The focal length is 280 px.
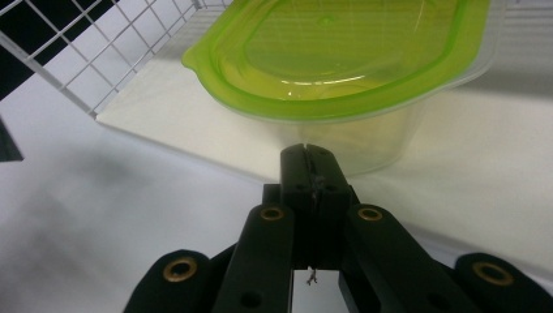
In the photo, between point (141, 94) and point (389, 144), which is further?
point (141, 94)

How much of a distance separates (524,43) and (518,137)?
0.207ft

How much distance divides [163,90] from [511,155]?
0.222m

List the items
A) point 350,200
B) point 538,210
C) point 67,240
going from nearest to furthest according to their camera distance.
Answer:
1. point 350,200
2. point 538,210
3. point 67,240

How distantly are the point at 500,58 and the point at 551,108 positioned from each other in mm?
38

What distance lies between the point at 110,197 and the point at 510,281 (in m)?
0.212

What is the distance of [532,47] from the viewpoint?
0.146 meters

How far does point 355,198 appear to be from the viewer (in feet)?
0.286

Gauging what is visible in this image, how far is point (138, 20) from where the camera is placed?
350mm

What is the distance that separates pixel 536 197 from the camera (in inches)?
4.25

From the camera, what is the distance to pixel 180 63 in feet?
0.783

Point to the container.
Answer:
(338, 72)

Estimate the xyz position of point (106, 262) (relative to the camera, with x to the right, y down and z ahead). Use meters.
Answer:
(-0.099, 0.063, 0.165)

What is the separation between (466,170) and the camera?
121mm

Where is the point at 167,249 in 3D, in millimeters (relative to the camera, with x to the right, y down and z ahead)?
(-61, 52, 158)

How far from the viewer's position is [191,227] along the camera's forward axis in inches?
6.37

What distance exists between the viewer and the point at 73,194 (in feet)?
0.678
